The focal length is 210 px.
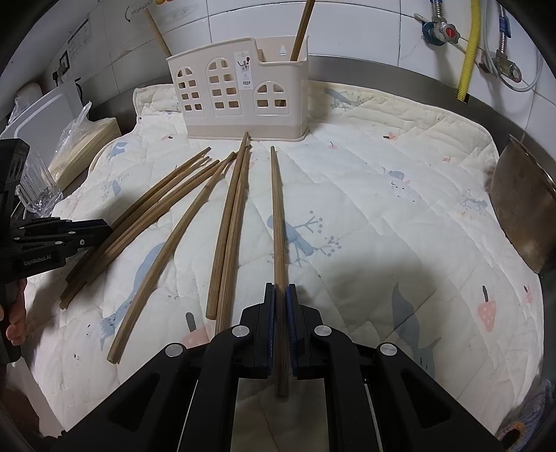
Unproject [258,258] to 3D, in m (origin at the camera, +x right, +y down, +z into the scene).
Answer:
(-0.013, 0.015, 0.148)

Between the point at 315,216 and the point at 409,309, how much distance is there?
0.331 feet

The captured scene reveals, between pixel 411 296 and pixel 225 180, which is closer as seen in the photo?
pixel 411 296

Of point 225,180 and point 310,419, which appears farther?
point 225,180

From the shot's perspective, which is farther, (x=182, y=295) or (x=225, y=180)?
(x=225, y=180)

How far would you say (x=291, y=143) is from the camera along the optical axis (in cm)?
25.5

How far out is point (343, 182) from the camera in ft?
0.648

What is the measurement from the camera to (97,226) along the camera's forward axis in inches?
6.09

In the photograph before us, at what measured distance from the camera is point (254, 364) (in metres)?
0.062

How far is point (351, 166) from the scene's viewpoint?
21.6 cm

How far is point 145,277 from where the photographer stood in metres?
0.135

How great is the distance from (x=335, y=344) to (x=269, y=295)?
0.048m

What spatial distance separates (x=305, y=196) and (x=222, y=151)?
0.139 meters

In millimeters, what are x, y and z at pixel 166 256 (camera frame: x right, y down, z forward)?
(-86, 15, 150)

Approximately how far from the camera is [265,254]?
150 millimetres

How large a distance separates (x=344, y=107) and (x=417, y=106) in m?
0.125

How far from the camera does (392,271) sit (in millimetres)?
132
